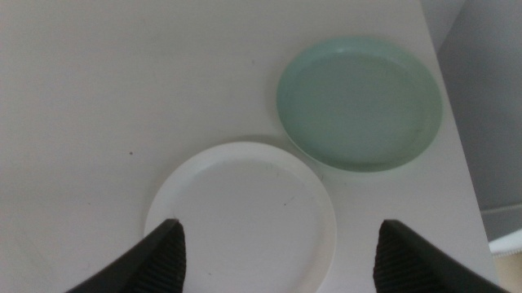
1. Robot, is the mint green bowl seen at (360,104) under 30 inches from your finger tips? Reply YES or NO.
YES
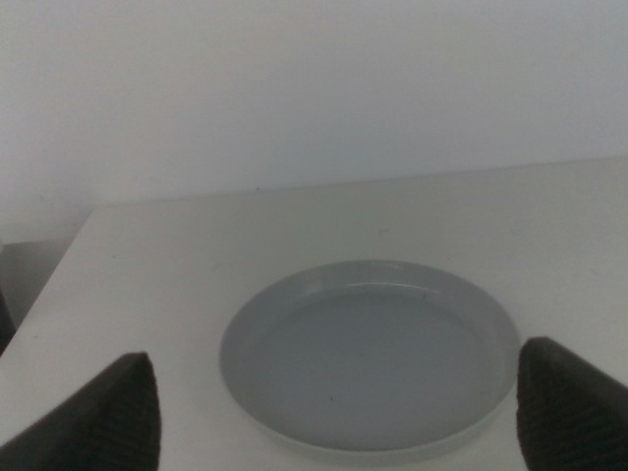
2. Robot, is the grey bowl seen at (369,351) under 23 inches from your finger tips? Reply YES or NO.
YES
